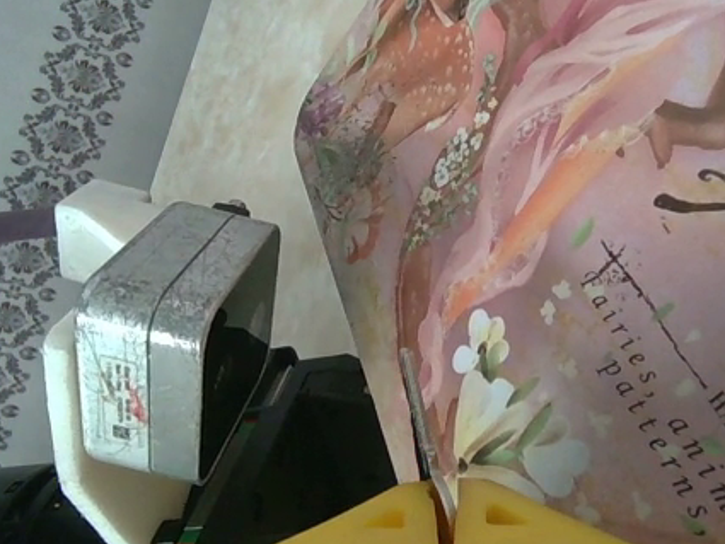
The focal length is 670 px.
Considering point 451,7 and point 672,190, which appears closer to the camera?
point 672,190

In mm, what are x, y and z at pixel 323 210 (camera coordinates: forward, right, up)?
(167, -9, 15)

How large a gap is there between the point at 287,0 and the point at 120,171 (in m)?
0.299

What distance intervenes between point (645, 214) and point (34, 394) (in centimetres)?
71.0

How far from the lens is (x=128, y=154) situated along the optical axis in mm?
686

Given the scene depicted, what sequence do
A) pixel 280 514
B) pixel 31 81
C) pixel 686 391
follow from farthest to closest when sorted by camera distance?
pixel 31 81, pixel 280 514, pixel 686 391

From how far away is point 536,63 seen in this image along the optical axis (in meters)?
0.117

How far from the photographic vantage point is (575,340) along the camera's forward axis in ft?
0.320

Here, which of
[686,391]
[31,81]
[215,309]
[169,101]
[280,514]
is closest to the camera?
[686,391]

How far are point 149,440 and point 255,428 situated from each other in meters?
0.045

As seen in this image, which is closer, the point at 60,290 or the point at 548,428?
the point at 548,428

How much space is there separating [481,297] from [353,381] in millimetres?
76

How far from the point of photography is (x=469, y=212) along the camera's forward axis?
0.401ft

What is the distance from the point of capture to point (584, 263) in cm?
9.8

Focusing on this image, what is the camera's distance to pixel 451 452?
0.113 metres

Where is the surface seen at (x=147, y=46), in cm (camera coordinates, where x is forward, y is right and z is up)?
(67.4, -20.8, 22.0)

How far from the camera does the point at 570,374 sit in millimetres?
97

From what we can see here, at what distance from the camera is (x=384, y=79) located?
158 mm

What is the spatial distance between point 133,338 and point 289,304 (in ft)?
0.785

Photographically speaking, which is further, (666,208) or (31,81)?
(31,81)

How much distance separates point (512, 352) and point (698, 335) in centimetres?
3.1

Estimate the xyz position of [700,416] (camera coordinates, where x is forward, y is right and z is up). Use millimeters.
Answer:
(81, 43, -18)

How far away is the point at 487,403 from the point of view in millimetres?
109
